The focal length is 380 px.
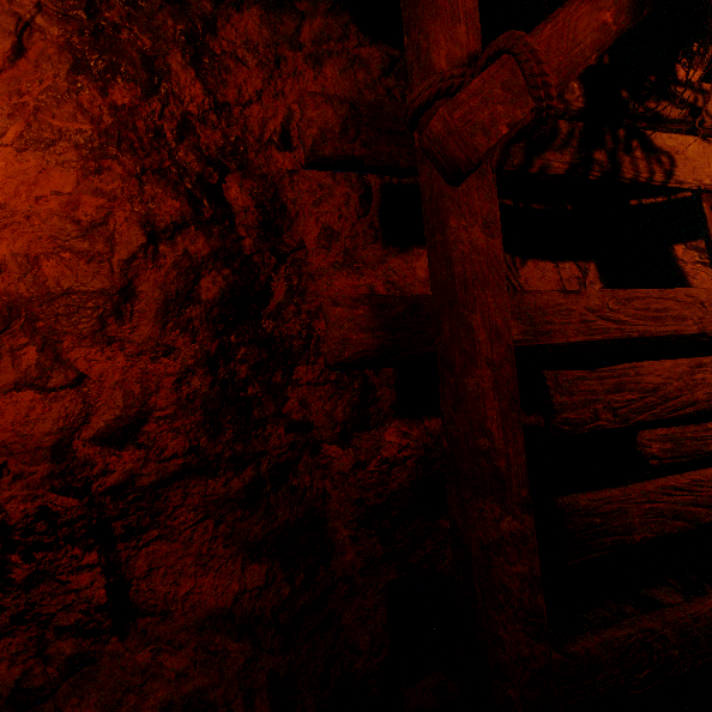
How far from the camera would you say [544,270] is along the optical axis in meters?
2.08

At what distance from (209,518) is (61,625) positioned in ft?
2.08

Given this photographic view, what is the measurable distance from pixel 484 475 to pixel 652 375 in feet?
3.29

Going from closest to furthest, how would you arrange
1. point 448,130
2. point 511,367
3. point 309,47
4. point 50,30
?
point 448,130
point 511,367
point 50,30
point 309,47

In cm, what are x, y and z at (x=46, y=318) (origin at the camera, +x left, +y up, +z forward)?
(111, 13, 135)

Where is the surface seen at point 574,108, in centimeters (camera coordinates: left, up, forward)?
(-91, 103, 161)

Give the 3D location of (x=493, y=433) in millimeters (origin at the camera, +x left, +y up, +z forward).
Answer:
(-423, -239, 1196)

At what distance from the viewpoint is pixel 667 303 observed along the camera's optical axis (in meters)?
1.67

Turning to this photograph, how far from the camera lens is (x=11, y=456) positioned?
1.27m

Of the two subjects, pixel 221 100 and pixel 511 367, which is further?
pixel 221 100

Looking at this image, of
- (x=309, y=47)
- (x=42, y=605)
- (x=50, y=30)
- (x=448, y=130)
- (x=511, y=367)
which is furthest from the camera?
(x=309, y=47)

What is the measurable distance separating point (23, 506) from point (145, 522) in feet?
1.26

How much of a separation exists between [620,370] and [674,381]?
29 cm

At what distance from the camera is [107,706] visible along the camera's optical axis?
144 centimetres

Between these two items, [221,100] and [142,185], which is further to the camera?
[221,100]

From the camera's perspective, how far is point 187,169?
1.56 m

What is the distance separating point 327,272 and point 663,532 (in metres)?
1.77

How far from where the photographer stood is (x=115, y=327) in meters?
1.42

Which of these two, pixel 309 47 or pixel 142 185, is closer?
pixel 142 185

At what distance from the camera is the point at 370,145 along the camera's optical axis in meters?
1.34

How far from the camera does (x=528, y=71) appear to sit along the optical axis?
42.8 inches

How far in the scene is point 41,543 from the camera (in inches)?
52.1

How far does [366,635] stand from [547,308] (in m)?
1.58
